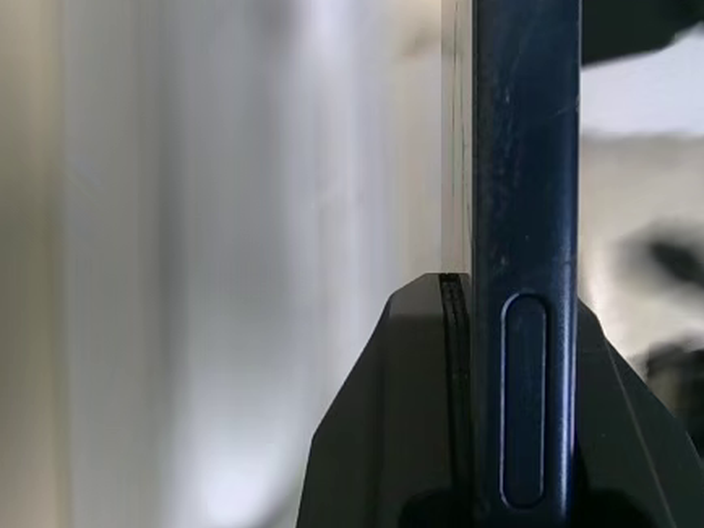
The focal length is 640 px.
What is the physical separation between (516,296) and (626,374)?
0.95 inches

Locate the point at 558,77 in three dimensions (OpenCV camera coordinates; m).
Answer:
(0.019, -0.017, 0.056)

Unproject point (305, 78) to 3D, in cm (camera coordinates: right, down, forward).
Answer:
(-1.3, -5.5, 18.9)

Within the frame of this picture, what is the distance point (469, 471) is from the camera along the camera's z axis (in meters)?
0.06

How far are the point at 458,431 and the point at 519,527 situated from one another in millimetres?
11

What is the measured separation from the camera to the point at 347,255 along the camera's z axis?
0.681 ft

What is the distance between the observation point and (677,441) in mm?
64

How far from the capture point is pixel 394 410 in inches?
2.66

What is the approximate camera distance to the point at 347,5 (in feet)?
0.67

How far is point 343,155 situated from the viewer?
205 millimetres

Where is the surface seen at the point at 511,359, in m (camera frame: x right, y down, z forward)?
(0.015, 0.009, 0.057)

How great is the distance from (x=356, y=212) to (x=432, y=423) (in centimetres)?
15.0

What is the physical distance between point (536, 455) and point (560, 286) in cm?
1.6

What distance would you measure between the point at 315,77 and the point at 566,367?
6.04 inches

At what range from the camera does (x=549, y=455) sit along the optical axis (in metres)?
0.06

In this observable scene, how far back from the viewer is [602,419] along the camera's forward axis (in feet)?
0.21

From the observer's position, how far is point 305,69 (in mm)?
189
